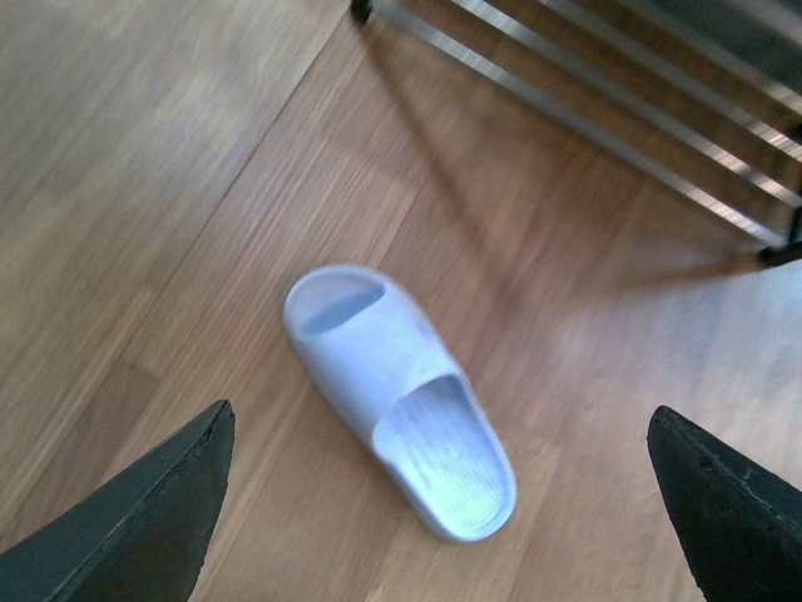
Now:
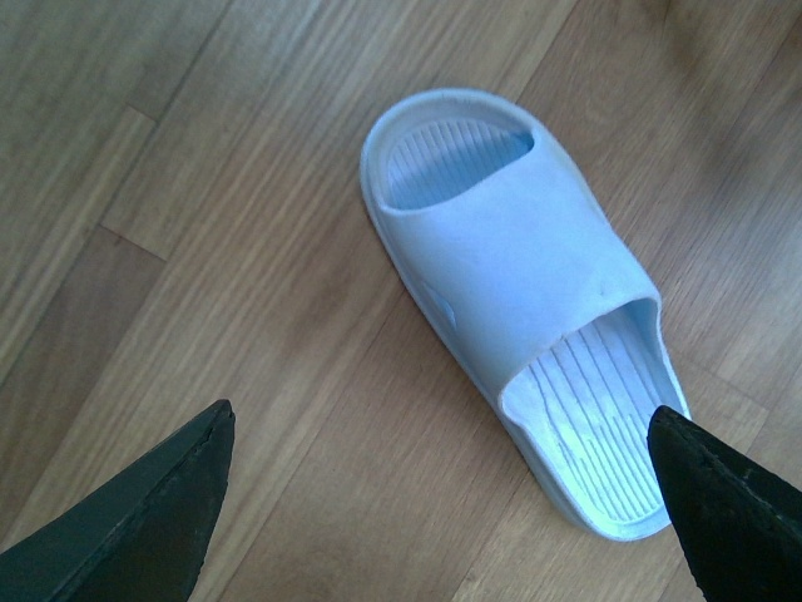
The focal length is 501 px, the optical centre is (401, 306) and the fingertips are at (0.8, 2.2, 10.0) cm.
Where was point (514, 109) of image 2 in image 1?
[373, 274]
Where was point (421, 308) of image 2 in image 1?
[325, 397]
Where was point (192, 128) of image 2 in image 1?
[181, 296]
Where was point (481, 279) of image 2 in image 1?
[353, 371]
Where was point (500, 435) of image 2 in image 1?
[386, 479]
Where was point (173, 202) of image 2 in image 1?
[168, 341]
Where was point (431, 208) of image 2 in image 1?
[324, 334]
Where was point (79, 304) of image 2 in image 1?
[103, 411]
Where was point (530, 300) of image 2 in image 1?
[382, 380]
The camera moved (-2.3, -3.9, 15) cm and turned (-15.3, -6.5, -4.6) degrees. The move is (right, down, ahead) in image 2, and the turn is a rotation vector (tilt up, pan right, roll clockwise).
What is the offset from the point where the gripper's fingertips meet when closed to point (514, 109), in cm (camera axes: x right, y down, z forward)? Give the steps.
Same point in image 1: (373, 274)
Lens distortion: small
Corrected for the turn = (373, 274) rotated by (15.3, 6.5, 4.6) degrees = (439, 134)
Disparity in x = 439 - 514 = -75 px
Pixels from centre = 439 - 401 = 38 px
Depth = (focal length * move right - pixels from centre * move ahead) / disparity = (501 * (-2.3) - 38 * 15) / (-75) = (-1152.3 - 570) / (-75) = -1722.3 / (-75) = 23.0 cm
Right of the camera = (x - centre x) * depth / focal length = (514 - 401) * 23.0 / 501 = 5.2 cm
Down from the camera = (y - centre y) * depth / focal length = (109 - 306) * 23.0 / 501 = -9.0 cm
Offset = (right, down, depth) - fingertips = (5.2, -9.0, 23.0) - (0.8, 2.2, 10.0) = (4.4, -11.2, 13.0) cm
Between the fingers? no
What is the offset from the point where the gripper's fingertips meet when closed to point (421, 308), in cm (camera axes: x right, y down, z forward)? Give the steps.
Same point in image 1: (325, 397)
Lens distortion: small
Corrected for the turn = (325, 397) rotated by (15.3, 6.5, 4.6) degrees = (382, 258)
Disparity in y = 258 - 308 = -50 px
Pixels from centre = 258 - 306 = -48 px
Depth = (focal length * move down - pixels from centre * move ahead) / disparity = (501 * (-3.9) - (-48) * 15) / (-50) = (-1953.9 - (-720)) / (-50) = -1233.9 / (-50) = 24.7 cm
Right of the camera = (x - centre x) * depth / focal length = (421 - 401) * 24.7 / 501 = 1.0 cm
Down from the camera = (y - centre y) * depth / focal length = (308 - 306) * 24.7 / 501 = 0.1 cm
Offset = (right, down, depth) - fingertips = (1.0, 0.1, 24.7) - (0.8, 2.2, 10.0) = (0.2, -2.1, 14.7) cm
Between the fingers? no
